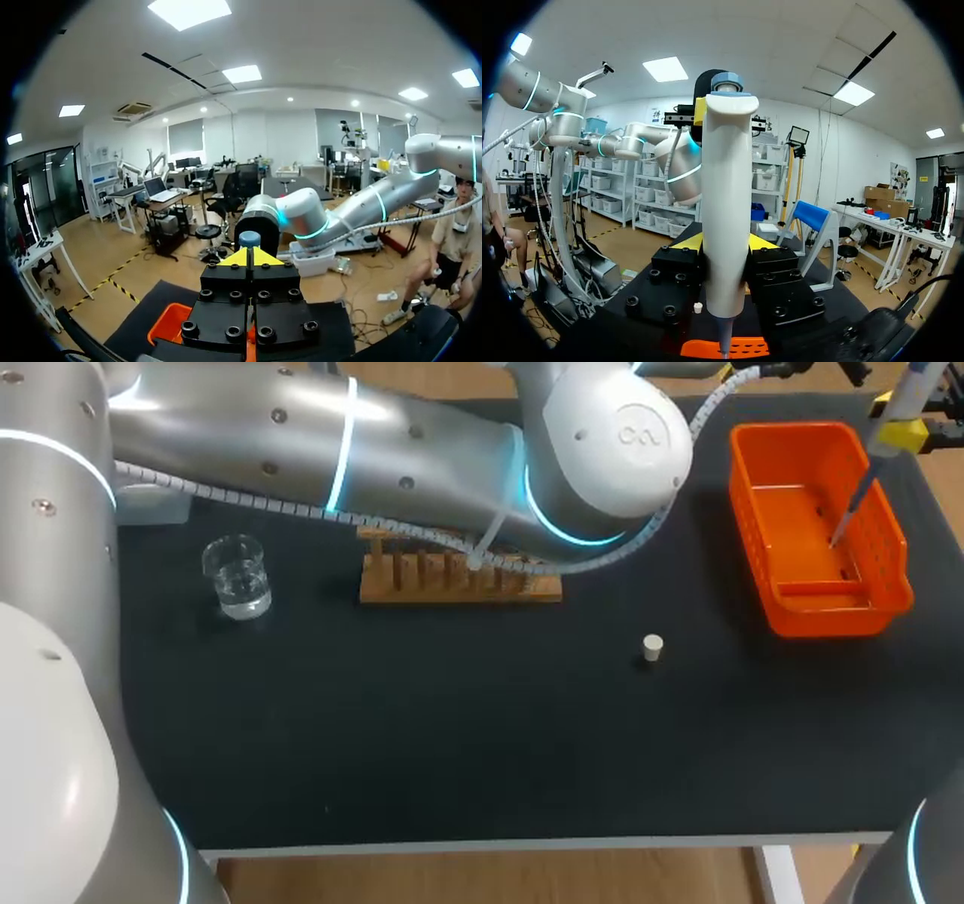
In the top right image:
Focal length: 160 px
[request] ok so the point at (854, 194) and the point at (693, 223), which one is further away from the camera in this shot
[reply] the point at (854, 194)
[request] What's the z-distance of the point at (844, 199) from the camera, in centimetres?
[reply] ~254 cm
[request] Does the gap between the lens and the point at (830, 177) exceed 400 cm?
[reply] no
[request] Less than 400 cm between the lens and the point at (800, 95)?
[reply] yes
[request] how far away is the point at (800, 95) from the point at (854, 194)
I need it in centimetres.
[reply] ~227 cm
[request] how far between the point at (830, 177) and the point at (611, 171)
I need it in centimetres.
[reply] ~409 cm
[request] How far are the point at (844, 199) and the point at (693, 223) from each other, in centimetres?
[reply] ~300 cm
